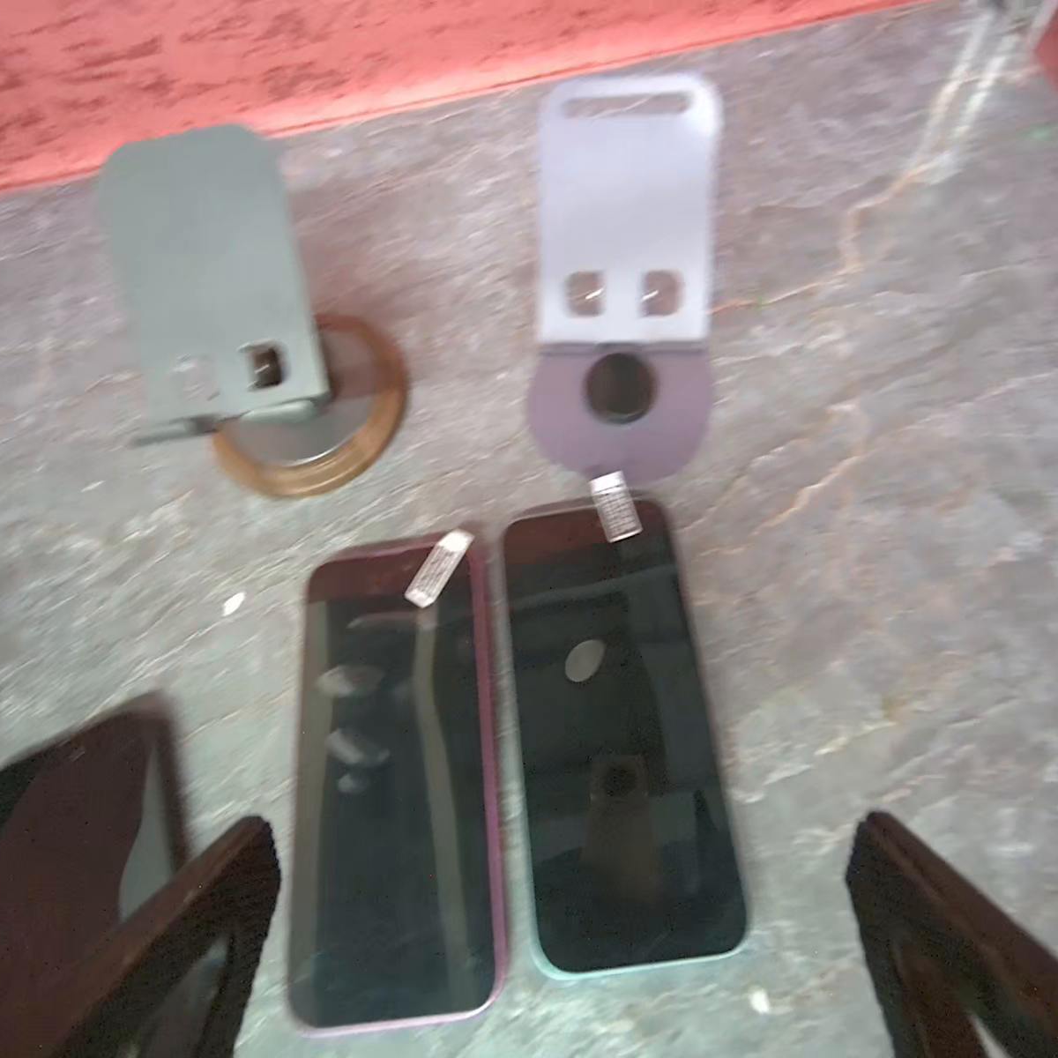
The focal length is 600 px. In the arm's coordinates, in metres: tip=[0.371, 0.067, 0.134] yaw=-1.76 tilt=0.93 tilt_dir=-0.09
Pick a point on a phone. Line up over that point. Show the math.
Phone: pixel (631, 843)
Where the gripper would land: (591, 837)
Gap right in the image ≈ 0.014 m
Gap up in the image ≈ -0.002 m
Image right, in the arm's axes = (cos(yaw), sin(yaw)) = (cos(-1.76), sin(-1.76)) = (-0.188, -0.982)
Image up, in the arm's axes = (-sin(yaw), cos(yaw)) = (0.982, -0.188)
Move = gap right × image right + gap up × image up = 0.014 × (-0.188, -0.982) + (-0.002) × (0.982, -0.188) = (-0.005, -0.013) m
Target = tip + move = (0.371, 0.067) + (-0.005, -0.013) = (0.366, 0.054) m
Distance to move = √((-0.005)² + (-0.013)²) = 0.014 m
Lined up before moving (within 0.02 m)? 0.014 < 0.02, so yes
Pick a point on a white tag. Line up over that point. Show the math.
White tag: pixel (450, 548)
Where the gripper would land: (591, 837)
Gap right in the image ≈ -0.052 m
Gap up in the image ≈ 0.096 m
Image right, in the arm's axes = (cos(yaw), sin(yaw)) = (cos(-1.76), sin(-1.76)) = (-0.188, -0.982)
Image up, in the arm's axes = (-sin(yaw), cos(yaw)) = (0.982, -0.188)
Move = gap right × image right + gap up × image up = -0.052 × (-0.188, -0.982) + 0.096 × (0.982, -0.188) = (0.104, 0.033) m
Target = tip + move = (0.371, 0.067) + (0.104, 0.033) = (0.475, 0.100) m
Distance to move = √(0.104² + 0.033²) = 0.109 m
Lined up before moving (within 0.02 m)? 0.109 ≥ 0.02, so no
